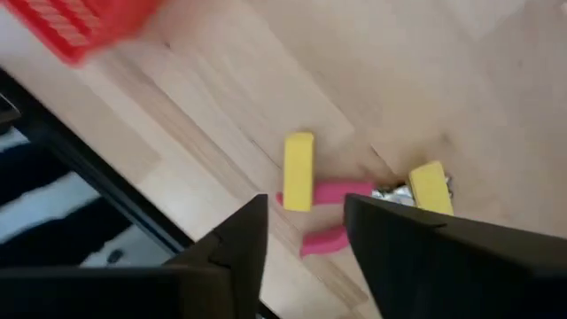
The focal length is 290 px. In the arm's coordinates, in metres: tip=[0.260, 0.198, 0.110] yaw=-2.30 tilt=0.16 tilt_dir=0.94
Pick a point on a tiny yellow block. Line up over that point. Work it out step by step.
Tiny yellow block: at (298, 159)
Going straight down, the gripper lands at: (321, 126)
Offset right in the image ~ -0.015 m
Offset up in the image ~ -0.019 m
Image right, in the arm's axes = (cos(yaw), sin(yaw)) = (cos(-2.30), sin(-2.30)) = (-0.666, -0.746)
Image up, in the arm's axes = (-sin(yaw), cos(yaw)) = (0.746, -0.666)
Move = offset right * image right + offset up * image up = -0.015 * (-0.666, -0.746) + (-0.019) * (0.746, -0.666) = (-0.004, 0.024) m
Goal = tip + move = (0.260, 0.198) + (-0.004, 0.024) = (0.256, 0.222) m
Distance to move = sqrt((-0.004)**2 + 0.024**2) = 0.024 m
Already lined up (within 0.02 m)? 0.024 >= 0.02, so no
